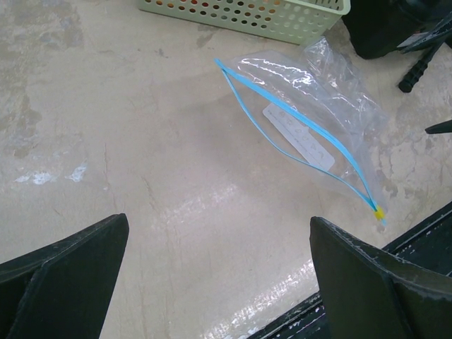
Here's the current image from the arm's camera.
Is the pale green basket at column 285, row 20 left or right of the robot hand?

Right

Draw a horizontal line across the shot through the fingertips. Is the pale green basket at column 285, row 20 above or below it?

Above

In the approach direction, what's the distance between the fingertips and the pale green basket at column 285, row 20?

Approximately 0.360 m

